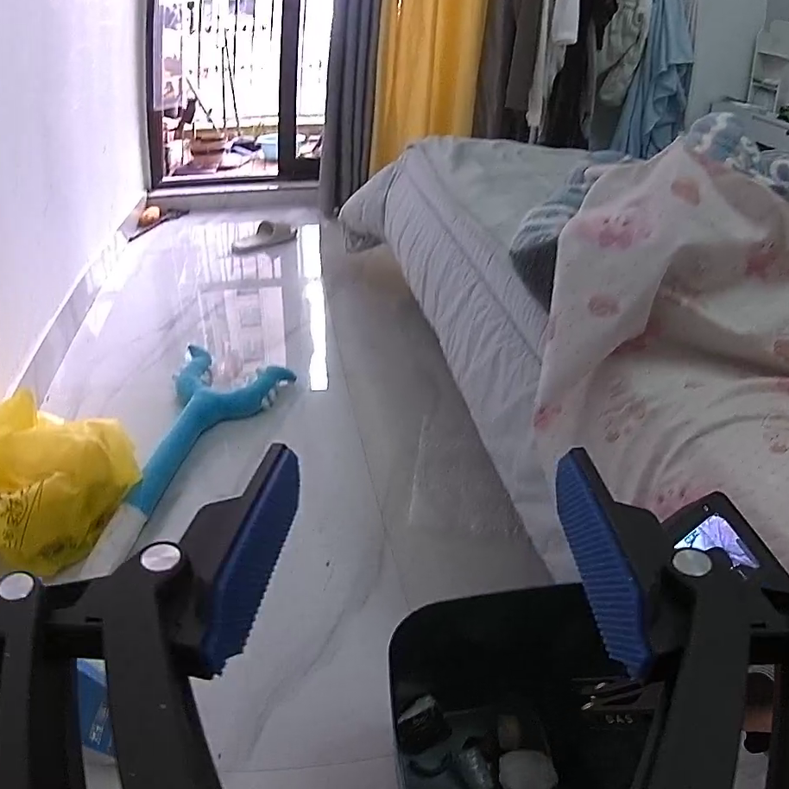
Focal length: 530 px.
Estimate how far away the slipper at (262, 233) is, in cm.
187.3
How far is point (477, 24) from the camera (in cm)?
180.6
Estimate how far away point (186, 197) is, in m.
2.016
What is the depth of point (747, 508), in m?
0.316
